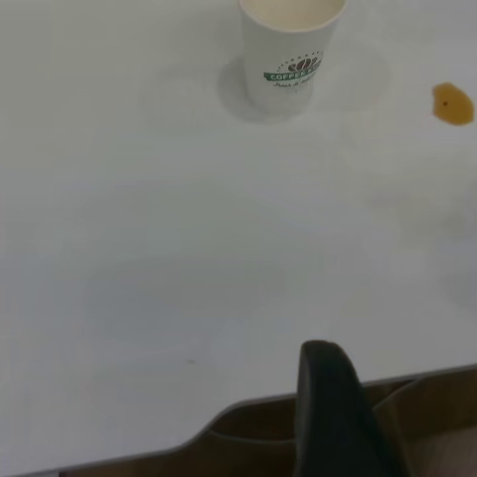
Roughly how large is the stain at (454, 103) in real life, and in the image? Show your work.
Real span: about 3.5 cm
Opposite edges: (434, 103), (472, 103)
Apparent span = 472 - 434 = 38 px
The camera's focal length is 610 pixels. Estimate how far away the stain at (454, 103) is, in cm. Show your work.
Depth = focal length * real span / apparent span = 610 * 3.5 / 38 = 56.2 cm
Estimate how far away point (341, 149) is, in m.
0.562
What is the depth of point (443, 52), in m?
0.609
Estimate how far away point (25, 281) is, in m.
0.511
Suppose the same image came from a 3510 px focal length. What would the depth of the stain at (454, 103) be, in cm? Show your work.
Depth = focal length * real span / apparent span = 3510 * 3.5 / 38 = 323.3 cm
